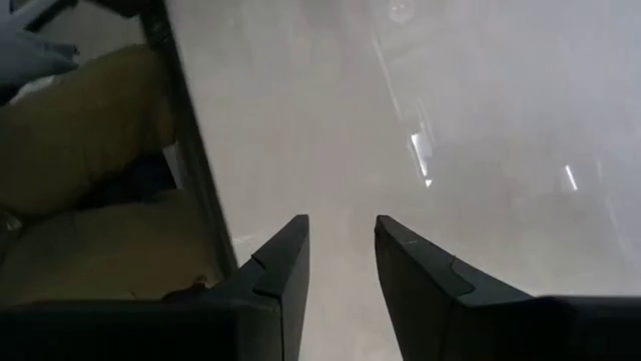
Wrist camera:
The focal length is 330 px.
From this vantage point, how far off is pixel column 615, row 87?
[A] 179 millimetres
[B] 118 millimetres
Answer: [B]
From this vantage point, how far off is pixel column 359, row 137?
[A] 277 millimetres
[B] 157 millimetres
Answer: [B]
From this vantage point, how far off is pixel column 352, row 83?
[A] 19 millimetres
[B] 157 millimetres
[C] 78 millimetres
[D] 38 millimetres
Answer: [B]
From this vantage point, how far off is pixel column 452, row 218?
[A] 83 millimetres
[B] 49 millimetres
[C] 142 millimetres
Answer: [C]
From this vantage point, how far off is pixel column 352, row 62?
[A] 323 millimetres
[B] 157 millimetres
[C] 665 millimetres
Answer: [B]
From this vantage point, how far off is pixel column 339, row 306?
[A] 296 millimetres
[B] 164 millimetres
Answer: [B]
